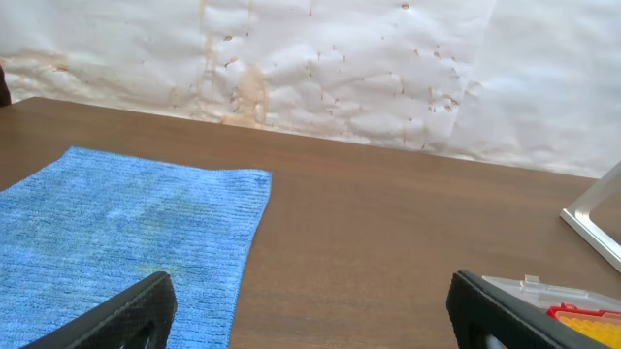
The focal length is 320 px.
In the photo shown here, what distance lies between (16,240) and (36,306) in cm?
9.1

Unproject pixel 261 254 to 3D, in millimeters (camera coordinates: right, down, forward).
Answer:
(-44, 82, 327)

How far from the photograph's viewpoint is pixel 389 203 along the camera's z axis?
44.3 centimetres

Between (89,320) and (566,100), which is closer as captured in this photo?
(89,320)

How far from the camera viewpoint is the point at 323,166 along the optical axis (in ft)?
1.668

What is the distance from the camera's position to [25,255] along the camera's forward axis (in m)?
0.283

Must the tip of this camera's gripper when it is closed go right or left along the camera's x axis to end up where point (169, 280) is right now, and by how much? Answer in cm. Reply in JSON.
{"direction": "left", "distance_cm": 4.3}

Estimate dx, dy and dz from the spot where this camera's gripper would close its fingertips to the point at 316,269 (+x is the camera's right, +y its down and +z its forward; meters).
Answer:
(0.013, 0.060, 0.224)

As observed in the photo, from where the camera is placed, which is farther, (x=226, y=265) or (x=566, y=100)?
(x=566, y=100)

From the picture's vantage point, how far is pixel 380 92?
1.860 feet

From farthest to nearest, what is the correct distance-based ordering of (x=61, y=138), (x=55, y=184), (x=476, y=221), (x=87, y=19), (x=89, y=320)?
1. (x=87, y=19)
2. (x=61, y=138)
3. (x=476, y=221)
4. (x=55, y=184)
5. (x=89, y=320)

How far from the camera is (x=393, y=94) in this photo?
567mm

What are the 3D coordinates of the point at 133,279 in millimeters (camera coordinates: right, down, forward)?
(-151, 92, 277)

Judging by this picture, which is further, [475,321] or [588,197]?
[588,197]

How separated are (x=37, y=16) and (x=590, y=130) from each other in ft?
3.310

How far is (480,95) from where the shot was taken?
1.847 ft

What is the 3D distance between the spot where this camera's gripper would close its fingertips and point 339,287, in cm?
22.4

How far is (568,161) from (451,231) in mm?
398

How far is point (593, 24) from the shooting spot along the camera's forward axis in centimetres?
51.0

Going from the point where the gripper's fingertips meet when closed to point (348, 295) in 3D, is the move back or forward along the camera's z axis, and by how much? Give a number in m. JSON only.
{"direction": "forward", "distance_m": 0.202}

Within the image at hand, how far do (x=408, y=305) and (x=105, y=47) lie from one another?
62.0cm

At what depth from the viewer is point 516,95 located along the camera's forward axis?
56.2cm

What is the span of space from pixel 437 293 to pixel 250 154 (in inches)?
12.92

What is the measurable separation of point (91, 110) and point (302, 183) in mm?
421

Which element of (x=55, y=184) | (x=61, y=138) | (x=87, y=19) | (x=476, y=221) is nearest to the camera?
(x=55, y=184)

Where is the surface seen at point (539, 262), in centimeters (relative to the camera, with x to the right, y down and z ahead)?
(28.7, 10.6, 38.0)

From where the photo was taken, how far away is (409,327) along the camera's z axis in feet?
0.915
